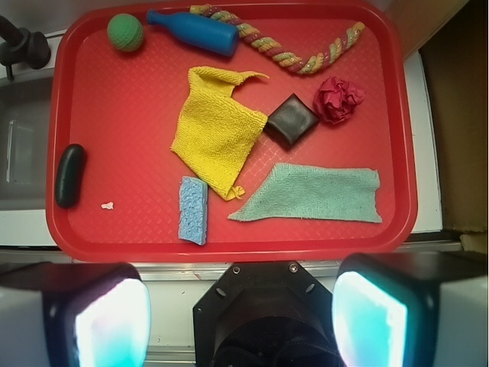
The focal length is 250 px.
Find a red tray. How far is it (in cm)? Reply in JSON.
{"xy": [118, 102], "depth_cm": 29.3}
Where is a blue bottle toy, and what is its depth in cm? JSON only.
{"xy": [202, 32], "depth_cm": 27.0}
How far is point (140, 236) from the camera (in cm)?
28.1
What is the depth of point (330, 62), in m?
0.28
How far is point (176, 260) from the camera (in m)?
0.27
